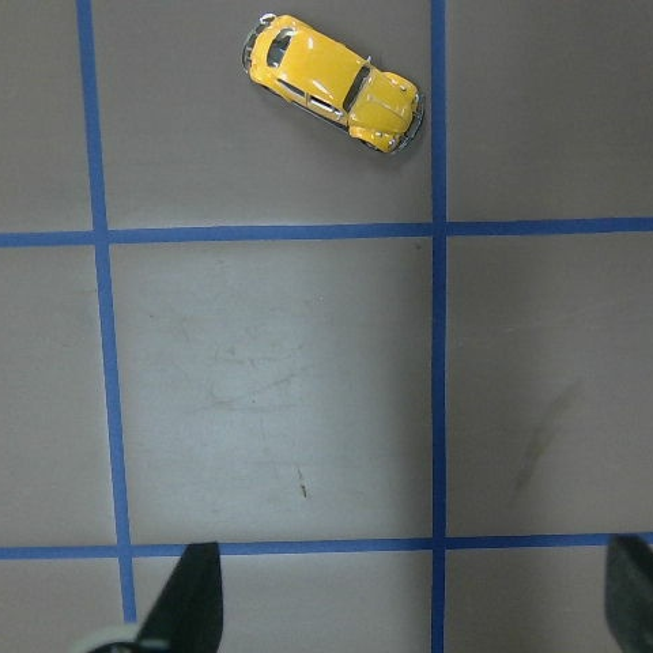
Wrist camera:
What's the distance between the gripper's fingertips and the yellow beetle car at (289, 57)?
about 34.9 centimetres

